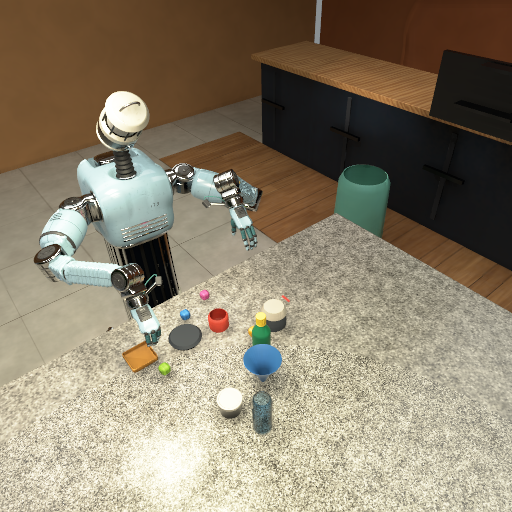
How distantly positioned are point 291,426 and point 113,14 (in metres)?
4.531

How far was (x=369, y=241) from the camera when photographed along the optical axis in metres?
1.914

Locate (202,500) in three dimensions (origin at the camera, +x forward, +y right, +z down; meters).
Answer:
(1.102, -0.134, 0.613)

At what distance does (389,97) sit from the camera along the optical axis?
10.658 feet

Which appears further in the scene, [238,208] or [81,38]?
[81,38]

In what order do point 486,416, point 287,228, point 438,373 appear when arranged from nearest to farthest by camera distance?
point 486,416 → point 438,373 → point 287,228

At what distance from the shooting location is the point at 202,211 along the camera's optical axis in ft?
12.505

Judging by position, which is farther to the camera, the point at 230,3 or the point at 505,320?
the point at 230,3

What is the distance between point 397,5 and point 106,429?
5.430m

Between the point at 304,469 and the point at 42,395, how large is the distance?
0.818 meters

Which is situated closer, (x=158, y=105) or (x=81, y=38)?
(x=81, y=38)

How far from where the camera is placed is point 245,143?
4830mm

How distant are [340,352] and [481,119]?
82.94 inches

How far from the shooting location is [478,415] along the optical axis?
4.147 feet

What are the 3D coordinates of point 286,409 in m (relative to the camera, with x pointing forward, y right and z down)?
(1.293, 0.090, 0.452)

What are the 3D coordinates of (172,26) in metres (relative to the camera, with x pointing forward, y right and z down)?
(4.815, -0.915, -2.515)

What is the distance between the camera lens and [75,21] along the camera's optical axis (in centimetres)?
420.6

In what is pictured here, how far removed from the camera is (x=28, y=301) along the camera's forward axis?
2994 mm

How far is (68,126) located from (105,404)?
4075mm

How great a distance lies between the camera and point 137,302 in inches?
47.21

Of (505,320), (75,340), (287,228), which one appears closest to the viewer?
(505,320)

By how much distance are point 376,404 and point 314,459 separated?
25.7cm

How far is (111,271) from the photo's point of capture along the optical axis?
1.220 meters
